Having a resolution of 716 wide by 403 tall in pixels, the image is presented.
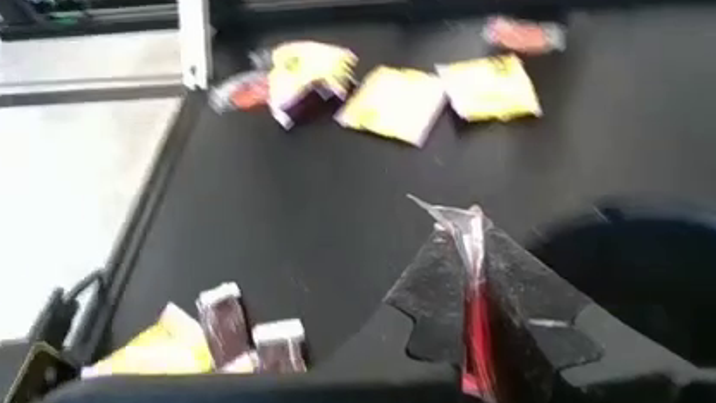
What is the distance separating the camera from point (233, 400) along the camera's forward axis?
36mm

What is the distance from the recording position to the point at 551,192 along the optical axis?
0.42m

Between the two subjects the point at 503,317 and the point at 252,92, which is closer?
the point at 503,317

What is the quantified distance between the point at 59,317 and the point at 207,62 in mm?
290

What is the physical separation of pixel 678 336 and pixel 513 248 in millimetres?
261

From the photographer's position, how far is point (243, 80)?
0.54m

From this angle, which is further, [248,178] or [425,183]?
[248,178]

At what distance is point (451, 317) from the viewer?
0.07 metres

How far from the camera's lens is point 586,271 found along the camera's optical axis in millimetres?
272

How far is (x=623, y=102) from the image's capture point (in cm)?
46.4

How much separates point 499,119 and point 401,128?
0.09 meters

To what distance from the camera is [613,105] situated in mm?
463

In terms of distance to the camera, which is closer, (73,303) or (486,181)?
(73,303)

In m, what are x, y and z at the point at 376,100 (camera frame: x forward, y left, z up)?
(0.509, -0.017, 0.092)

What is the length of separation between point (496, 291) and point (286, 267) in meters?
0.34

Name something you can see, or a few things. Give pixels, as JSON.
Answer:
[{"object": "small reddish wrapped candy", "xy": [475, 316]}]

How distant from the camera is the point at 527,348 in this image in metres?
0.07

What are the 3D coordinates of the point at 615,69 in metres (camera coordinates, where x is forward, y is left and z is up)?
(0.491, -0.238, 0.122)
